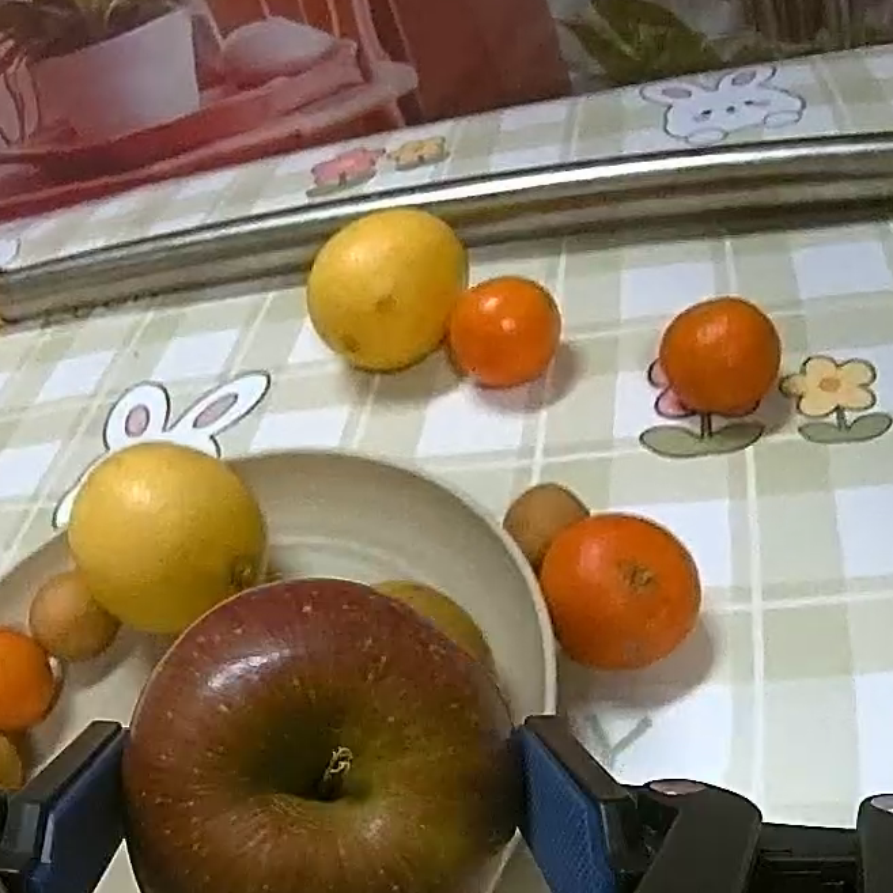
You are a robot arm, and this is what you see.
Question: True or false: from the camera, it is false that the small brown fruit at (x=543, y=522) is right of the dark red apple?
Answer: false

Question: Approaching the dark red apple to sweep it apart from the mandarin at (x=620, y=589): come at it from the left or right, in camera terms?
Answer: right

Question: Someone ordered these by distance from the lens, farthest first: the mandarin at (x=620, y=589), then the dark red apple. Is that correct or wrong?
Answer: correct

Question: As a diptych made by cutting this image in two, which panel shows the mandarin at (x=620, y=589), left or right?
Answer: right

